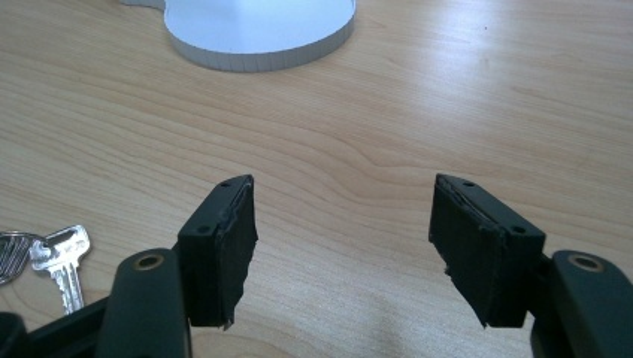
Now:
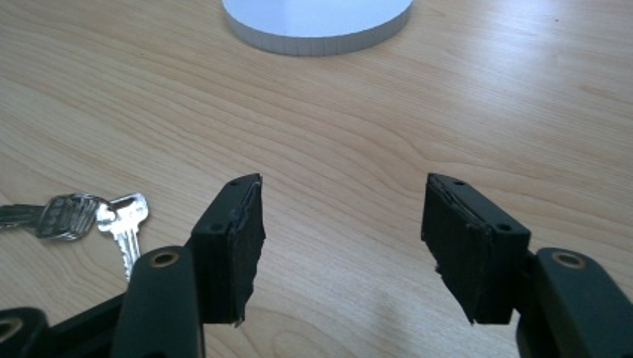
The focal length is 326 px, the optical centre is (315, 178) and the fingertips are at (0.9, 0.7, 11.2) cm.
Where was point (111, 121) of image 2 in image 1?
[46, 151]
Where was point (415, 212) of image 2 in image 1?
[368, 218]
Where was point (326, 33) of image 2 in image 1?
[271, 49]
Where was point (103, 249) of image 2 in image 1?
[39, 290]
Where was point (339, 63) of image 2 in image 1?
[286, 77]
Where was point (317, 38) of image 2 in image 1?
[263, 53]
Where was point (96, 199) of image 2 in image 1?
[30, 236]
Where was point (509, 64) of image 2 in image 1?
[447, 70]
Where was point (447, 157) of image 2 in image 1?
[395, 161]
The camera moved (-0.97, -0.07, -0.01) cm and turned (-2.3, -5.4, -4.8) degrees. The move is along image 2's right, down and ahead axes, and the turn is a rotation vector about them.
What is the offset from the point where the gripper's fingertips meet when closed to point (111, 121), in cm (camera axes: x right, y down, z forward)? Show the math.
In image 1: (46, 151)
Lens distortion: small
With the camera's turn undone = (46, 151) rotated by (2.3, 5.4, 4.8) degrees = (96, 120)
Disparity in x = 96 − 111 = -15 px
Pixels from centre = 96 − 315 = -219 px
Depth = (focal length × move right − pixels from centre × move ahead) ÷ disparity = (326 × (-0.97) − (-219) × (-0.01)) ÷ (-15) = (-316.22 − 2.19) ÷ (-15) = -318.41 ÷ (-15) = 21.2 cm
Right of the camera ≈ -13.5 cm
Down from the camera ≈ -3.8 cm
From the fingertips = (right, down, depth) − fingertips = (-13.5, -3.8, 21.2) − (0.9, 0.7, 11.2) = (-14.4, -4.5, 10.0) cm
Between the fingers? no
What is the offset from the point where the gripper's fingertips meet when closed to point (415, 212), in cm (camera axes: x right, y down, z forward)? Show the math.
In image 1: (368, 218)
Lens distortion: small
With the camera's turn undone = (368, 218) rotated by (2.3, 5.4, 4.8) degrees = (397, 211)
Disparity in x = 397 − 415 = -18 px
Pixels from centre = 397 − 315 = 82 px
Depth = (focal length × move right − pixels from centre × move ahead) ÷ disparity = (326 × (-0.97) − 82 × (-0.01)) ÷ (-18) = (-316.22 − (-0.82)) ÷ (-18) = -315.4 ÷ (-18) = 17.5 cm
Right of the camera = (x − centre x) × depth ÷ focal length = (415 − 315) × 17.5 ÷ 326 = 5.4 cm
Down from the camera = (y − centre y) × depth ÷ focal length = (212 − 178) × 17.5 ÷ 326 = 1.8 cm
From the fingertips = (right, down, depth) − fingertips = (5.4, 1.8, 17.5) − (0.9, 0.7, 11.2) = (4.5, 1.1, 6.3) cm
Between the fingers? no
